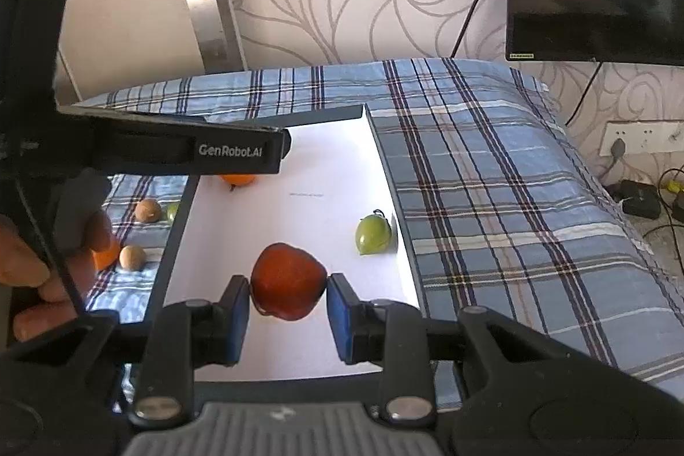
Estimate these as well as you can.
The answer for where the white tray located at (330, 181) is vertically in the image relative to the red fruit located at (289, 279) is up.
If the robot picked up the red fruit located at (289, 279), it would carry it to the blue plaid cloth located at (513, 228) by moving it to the right in the frame.
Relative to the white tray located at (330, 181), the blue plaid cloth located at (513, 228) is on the right in the image.
